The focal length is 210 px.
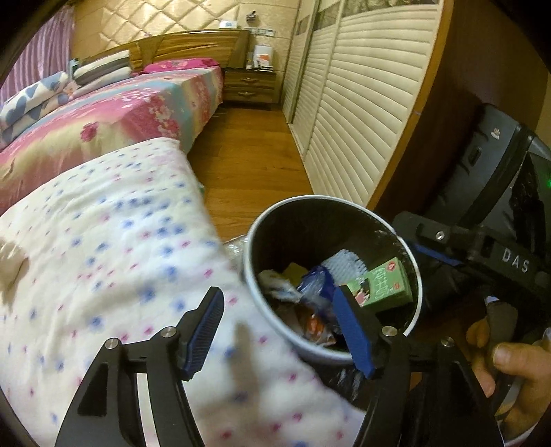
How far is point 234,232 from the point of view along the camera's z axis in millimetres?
874

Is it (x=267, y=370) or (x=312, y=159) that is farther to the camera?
(x=312, y=159)

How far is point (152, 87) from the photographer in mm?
537

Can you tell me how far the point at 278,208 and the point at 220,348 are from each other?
0.507 feet

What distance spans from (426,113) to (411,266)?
1.293 feet

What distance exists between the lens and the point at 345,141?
2.400ft

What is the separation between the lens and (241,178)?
1137mm

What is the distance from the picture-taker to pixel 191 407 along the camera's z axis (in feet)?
0.280

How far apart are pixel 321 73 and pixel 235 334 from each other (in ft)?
3.917

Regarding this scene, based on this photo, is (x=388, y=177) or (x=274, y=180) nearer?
(x=388, y=177)

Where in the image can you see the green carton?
(382,283)

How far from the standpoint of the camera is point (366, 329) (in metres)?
0.076

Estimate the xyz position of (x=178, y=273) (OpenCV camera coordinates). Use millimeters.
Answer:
(-76, 29, 144)

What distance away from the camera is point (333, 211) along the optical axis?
26.3 cm

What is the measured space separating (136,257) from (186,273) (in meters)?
0.048

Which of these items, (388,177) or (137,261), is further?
(388,177)

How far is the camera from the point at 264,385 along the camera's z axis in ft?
0.347

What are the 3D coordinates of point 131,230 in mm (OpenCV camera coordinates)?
(-133, -4, 157)
